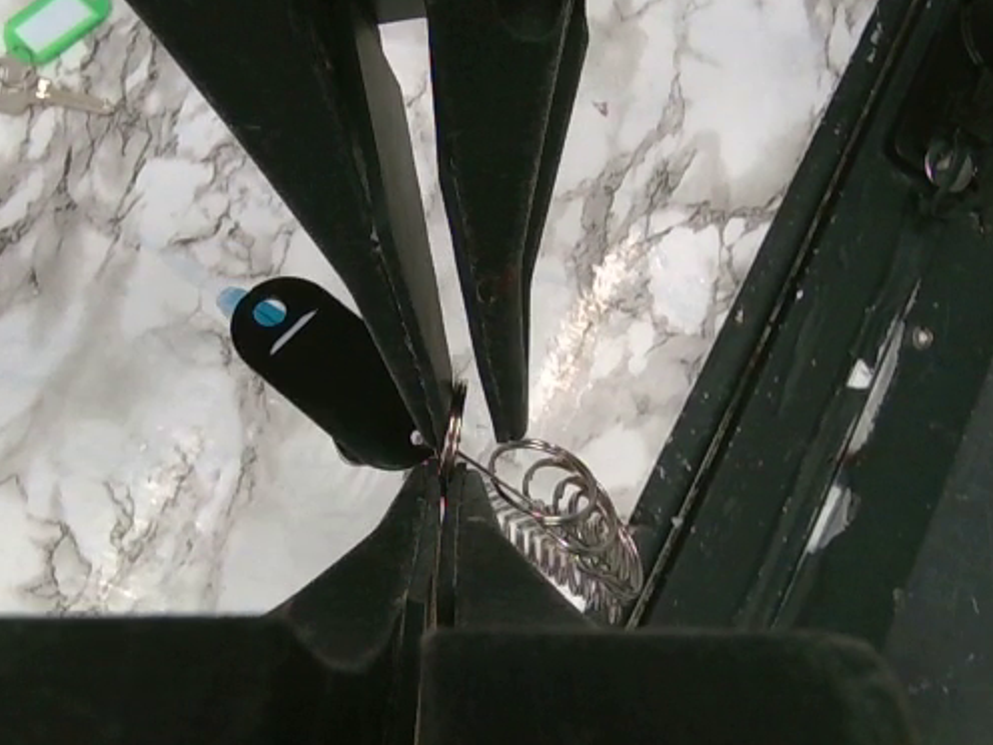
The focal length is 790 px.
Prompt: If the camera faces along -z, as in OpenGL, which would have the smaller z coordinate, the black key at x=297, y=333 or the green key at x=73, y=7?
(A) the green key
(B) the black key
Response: (A) the green key

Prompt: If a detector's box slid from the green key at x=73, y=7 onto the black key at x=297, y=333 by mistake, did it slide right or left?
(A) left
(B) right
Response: (B) right

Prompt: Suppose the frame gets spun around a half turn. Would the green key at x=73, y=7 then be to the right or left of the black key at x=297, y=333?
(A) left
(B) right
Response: (B) right

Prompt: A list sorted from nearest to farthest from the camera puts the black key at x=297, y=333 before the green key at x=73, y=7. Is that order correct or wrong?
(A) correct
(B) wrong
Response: (A) correct

